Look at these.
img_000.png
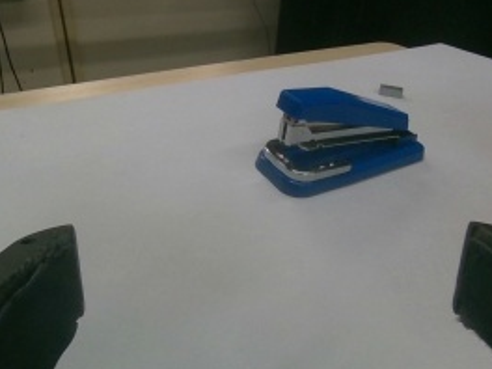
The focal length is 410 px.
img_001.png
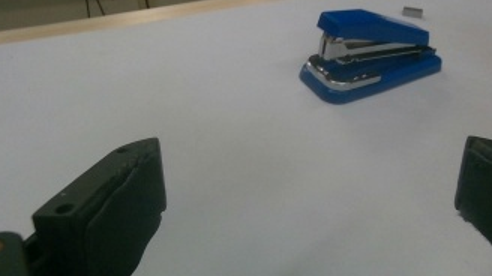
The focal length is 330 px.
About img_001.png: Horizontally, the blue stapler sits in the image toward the right.
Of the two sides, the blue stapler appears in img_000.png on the right.
